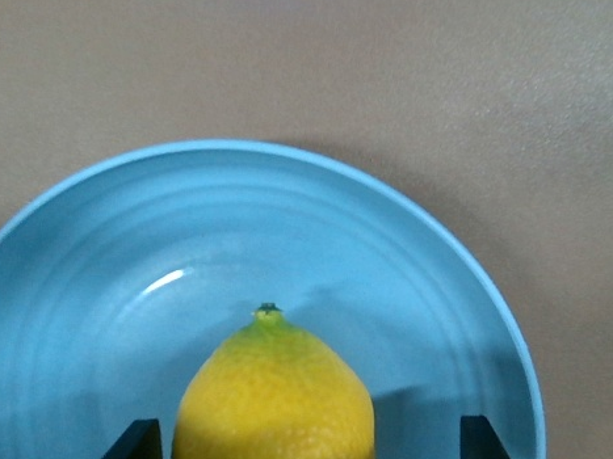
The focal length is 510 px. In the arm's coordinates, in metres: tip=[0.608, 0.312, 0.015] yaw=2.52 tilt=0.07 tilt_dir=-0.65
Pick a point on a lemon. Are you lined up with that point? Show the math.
Lemon: at (276, 434)
Going straight down, the gripper lands at: (312, 424)
Offset right in the image ~ -0.003 m
Offset up in the image ~ 0.019 m
Image right, in the arm's axes = (cos(yaw), sin(yaw)) = (cos(2.52), sin(2.52)) = (-0.813, 0.582)
Image up, in the arm's axes = (-sin(yaw), cos(yaw)) = (-0.582, -0.813)
Move = offset right * image right + offset up * image up = -0.003 * (-0.813, 0.582) + 0.019 * (-0.582, -0.813) = (-0.009, -0.017) m
Target = tip + move = (0.608, 0.312) + (-0.009, -0.017) = (0.599, 0.295) m
Length of the move = sqrt((-0.009)**2 + (-0.017)**2) = 0.019 m
Lined up (within 0.02 m)? 0.019 < 0.02, so yes
